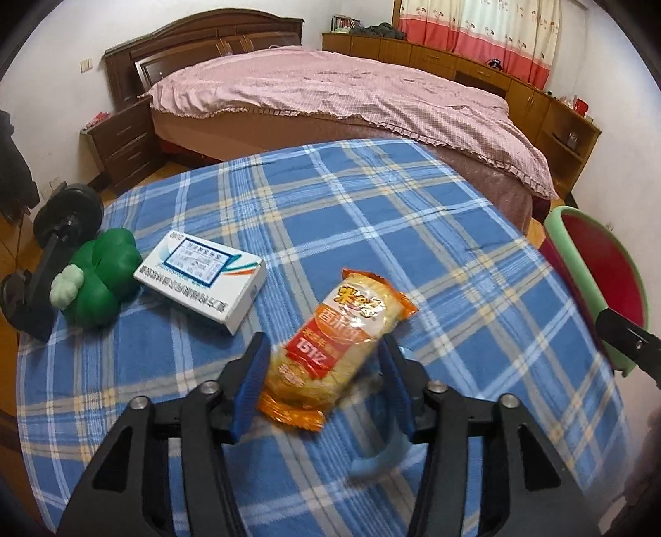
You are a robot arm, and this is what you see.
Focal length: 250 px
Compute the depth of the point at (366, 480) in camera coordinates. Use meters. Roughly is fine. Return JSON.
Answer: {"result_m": 0.10}
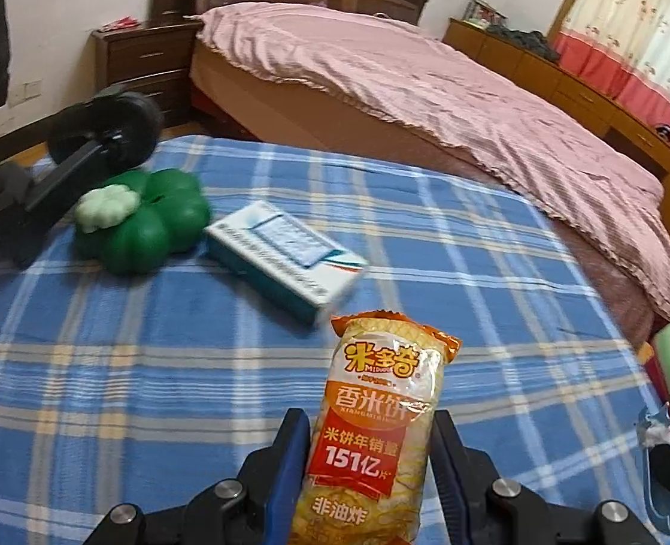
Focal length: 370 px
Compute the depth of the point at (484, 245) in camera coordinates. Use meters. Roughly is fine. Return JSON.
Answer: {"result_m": 0.30}
